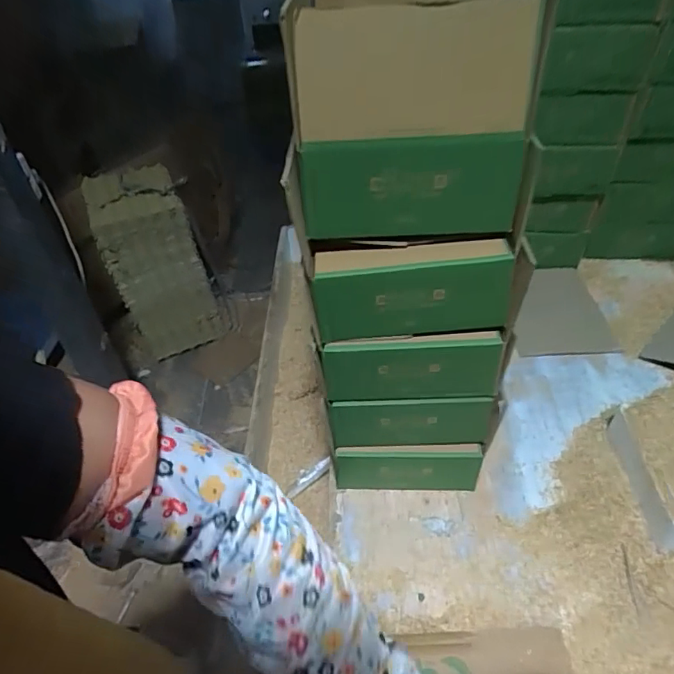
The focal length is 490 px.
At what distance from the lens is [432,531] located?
0.631m

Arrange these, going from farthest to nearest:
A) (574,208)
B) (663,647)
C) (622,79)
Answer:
(574,208) → (622,79) → (663,647)

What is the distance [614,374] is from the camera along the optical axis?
2.570 ft

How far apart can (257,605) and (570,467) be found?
537 mm

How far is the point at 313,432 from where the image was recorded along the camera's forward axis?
2.965ft

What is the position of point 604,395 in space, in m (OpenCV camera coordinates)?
(0.413, 0.091, 0.763)

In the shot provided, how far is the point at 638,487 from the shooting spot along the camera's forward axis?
62.3cm

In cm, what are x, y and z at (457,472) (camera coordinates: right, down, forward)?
(15.3, 17.1, 62.6)

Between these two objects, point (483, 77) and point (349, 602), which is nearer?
point (349, 602)

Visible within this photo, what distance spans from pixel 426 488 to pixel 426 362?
236mm

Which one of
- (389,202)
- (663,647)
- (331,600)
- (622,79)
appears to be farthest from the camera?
(622,79)

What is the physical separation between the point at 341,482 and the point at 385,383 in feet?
0.644

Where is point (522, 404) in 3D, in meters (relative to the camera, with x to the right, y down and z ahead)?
(0.284, 0.104, 0.756)

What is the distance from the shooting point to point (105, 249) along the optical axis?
1483 millimetres

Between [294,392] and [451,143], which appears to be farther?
[294,392]

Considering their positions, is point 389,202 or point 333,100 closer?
point 389,202

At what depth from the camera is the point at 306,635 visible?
0.275 metres

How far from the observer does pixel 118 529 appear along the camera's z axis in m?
0.245

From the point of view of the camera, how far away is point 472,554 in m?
0.608

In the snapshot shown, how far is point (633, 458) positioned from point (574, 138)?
498 millimetres

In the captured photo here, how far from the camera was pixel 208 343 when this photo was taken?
1.835 meters

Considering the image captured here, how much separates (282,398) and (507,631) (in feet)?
1.791

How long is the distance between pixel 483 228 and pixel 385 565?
414 mm
